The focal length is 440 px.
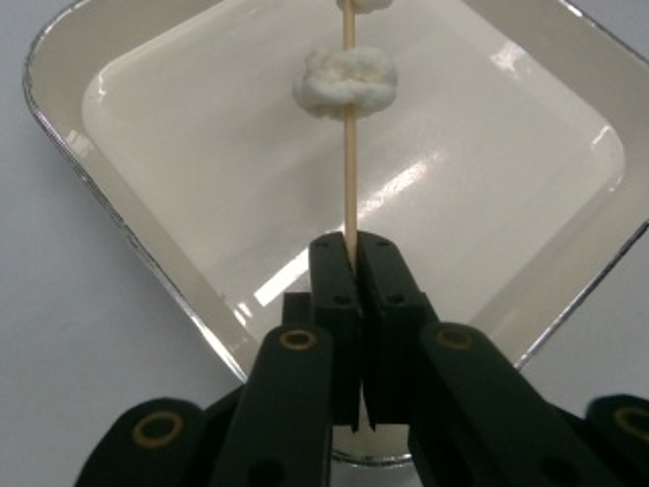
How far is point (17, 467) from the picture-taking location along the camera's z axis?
9.3 centimetres

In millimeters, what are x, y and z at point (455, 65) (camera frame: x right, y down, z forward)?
(44, -60, 149)

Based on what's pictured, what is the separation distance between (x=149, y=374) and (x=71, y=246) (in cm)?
4.1

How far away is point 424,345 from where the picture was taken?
68 millimetres

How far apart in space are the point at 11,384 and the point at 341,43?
0.137 metres

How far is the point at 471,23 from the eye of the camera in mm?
158

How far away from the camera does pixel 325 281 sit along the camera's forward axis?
0.086 meters

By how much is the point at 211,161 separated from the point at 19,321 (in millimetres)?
65

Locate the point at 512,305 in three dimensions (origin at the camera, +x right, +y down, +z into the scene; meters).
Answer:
(0.050, 0.017, 0.121)

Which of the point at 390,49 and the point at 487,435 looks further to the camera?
the point at 390,49

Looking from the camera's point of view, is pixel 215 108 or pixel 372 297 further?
pixel 215 108

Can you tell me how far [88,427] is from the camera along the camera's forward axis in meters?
0.098

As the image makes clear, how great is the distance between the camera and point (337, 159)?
0.131 metres

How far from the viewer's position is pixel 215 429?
6.0 cm

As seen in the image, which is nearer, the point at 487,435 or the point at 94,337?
the point at 487,435

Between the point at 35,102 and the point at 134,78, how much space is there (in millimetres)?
34

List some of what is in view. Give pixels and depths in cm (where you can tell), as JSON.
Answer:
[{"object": "white square tray", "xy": [643, 218], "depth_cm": 12.1}, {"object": "thin wooden skewer", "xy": [349, 122]}]

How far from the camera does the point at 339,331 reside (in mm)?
79
